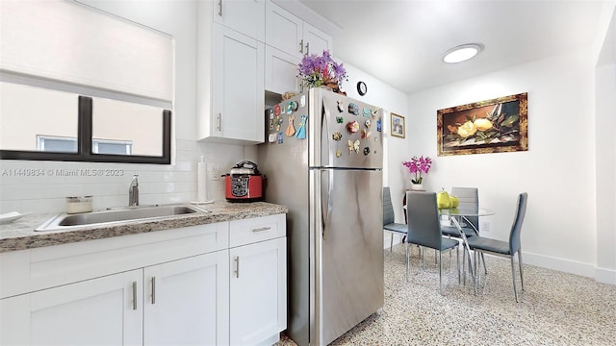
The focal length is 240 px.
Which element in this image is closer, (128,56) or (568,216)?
(128,56)

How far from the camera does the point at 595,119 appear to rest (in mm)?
2600

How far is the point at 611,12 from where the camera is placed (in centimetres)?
188

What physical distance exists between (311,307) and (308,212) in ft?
2.00

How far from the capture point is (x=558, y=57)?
2865 mm

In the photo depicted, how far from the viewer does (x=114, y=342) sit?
100cm

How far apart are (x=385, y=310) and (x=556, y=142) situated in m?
2.97

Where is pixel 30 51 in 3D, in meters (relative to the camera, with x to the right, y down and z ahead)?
(-1.56, -0.68, 1.32)

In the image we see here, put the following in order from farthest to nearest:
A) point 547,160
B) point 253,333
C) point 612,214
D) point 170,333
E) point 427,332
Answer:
point 547,160 → point 612,214 → point 427,332 → point 253,333 → point 170,333

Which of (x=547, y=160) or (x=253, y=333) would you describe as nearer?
(x=253, y=333)

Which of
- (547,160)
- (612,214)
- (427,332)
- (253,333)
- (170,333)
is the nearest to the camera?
(170,333)

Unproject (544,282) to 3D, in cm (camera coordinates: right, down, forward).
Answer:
(255, 118, 254)

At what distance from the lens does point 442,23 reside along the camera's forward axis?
223 cm

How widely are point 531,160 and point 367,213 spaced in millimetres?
2791

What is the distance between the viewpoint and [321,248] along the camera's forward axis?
152 centimetres

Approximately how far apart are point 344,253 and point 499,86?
3416 mm

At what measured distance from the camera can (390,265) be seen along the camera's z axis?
9.82 ft

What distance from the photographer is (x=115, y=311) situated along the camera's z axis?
1006 millimetres

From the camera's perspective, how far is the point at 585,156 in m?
2.71

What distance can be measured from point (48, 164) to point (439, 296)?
310 cm

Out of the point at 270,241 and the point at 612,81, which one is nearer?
the point at 270,241

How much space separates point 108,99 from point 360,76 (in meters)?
2.81

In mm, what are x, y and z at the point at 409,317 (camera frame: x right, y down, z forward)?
(824, 1176, 1909)
